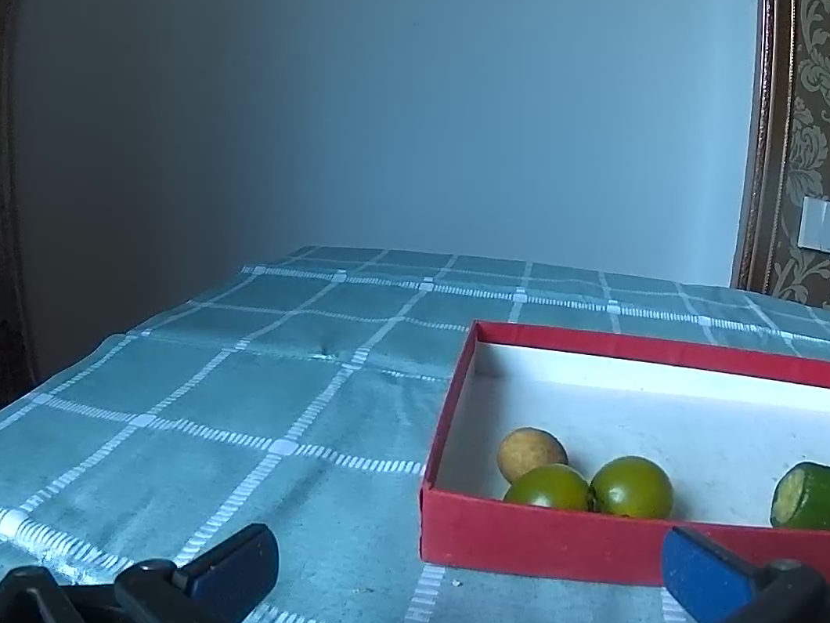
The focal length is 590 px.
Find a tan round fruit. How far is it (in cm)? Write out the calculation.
Location: (528, 447)
Opposite edges: (497, 462), (557, 440)
Span in the image = √((557 − 497)² + (462 − 440)²) = 64 px
Actual span ≈ 2.8 cm
Depth = focal length × actual span / span in the image = 590 × 2.8 / 64 = 25.8 cm
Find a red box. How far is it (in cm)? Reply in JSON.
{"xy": [690, 398], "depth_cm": 35.6}
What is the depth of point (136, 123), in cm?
74.2
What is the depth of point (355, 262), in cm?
66.8
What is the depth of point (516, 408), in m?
0.330
